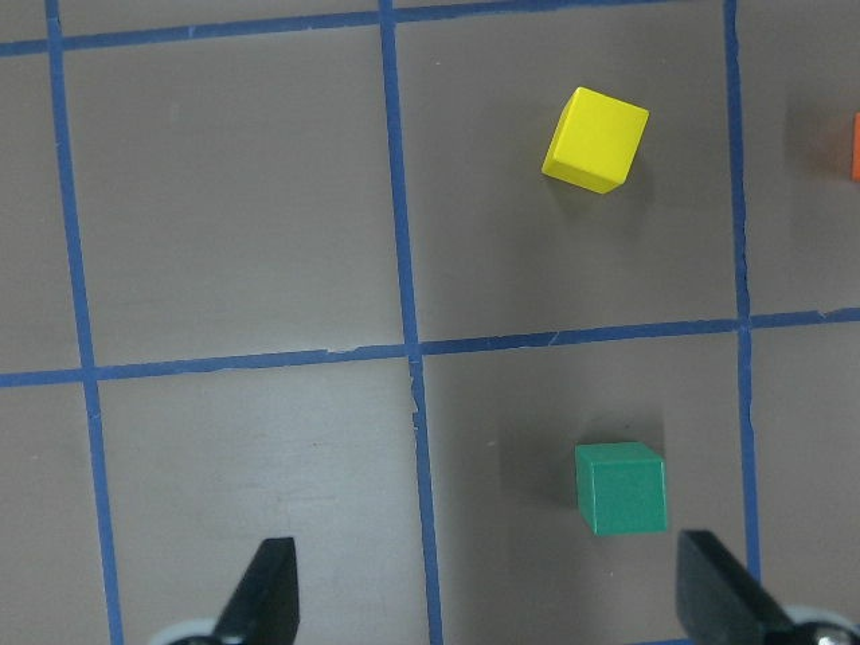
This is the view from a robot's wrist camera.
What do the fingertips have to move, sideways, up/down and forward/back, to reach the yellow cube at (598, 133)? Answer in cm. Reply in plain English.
9.2cm to the right, 15.3cm up and 25.2cm forward in the hand's frame.
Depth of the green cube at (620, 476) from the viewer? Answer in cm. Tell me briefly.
About 41.1cm from the camera.
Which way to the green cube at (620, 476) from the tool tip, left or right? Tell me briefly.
Right, as far as I can tell.
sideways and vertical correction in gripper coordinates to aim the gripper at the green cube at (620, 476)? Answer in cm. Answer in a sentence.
The alignment correction needed for the green cube at (620, 476) in the tool frame is 11.1cm to the right and 6.9cm down.
